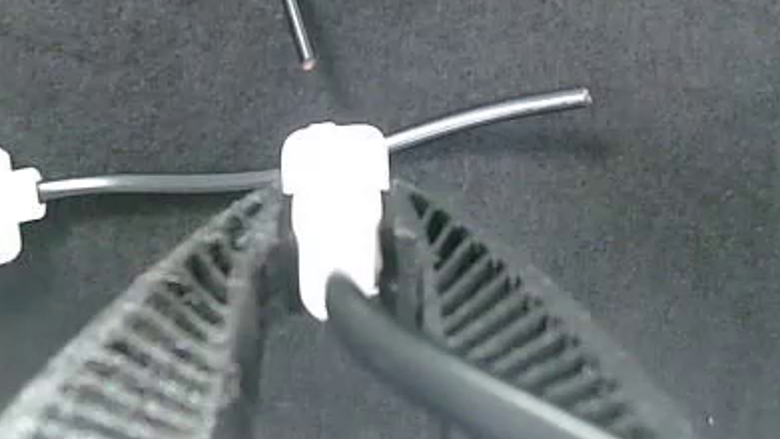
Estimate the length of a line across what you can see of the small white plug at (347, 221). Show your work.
Real size ≈ 1.2 cm
Edges: (292, 220), (379, 223)
Size in the image = √((379 − 292)² + (223 − 220)²) = 87 px
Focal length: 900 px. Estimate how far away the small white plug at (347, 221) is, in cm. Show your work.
Distance from the camera = focal length × real size / size in the image = 900 × 1.2 / 87 = 12.4 cm
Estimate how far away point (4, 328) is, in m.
0.21
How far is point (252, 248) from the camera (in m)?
0.11
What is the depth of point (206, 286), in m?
0.11
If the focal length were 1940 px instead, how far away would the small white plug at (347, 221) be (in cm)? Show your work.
Distance from the camera = focal length × real size / size in the image = 1940 × 1.2 / 87 = 26.8 cm
